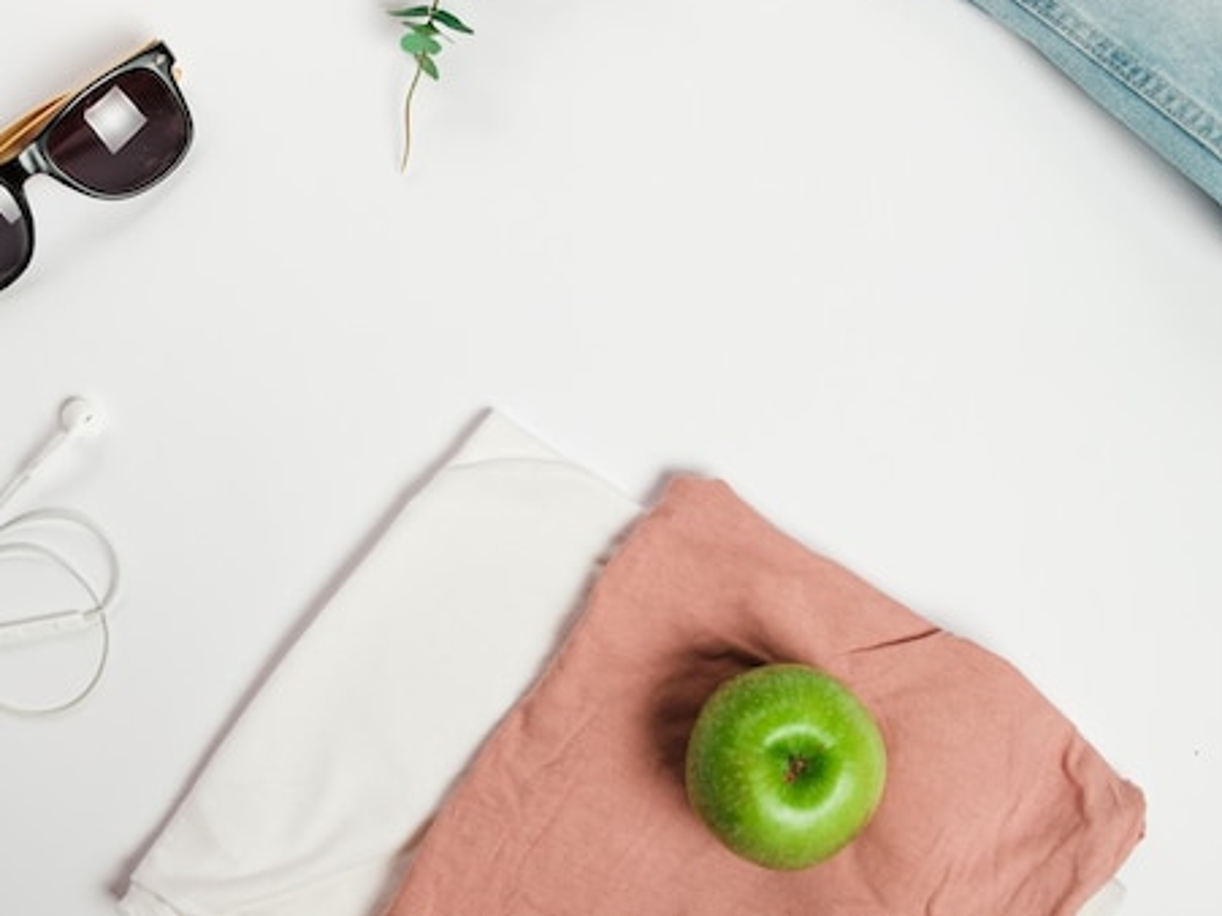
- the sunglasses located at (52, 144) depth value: 93.8 cm
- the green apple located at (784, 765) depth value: 85.7 cm
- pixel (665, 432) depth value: 94.4 cm
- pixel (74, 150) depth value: 94.1 cm
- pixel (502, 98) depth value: 96.0 cm
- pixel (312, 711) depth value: 92.4 cm
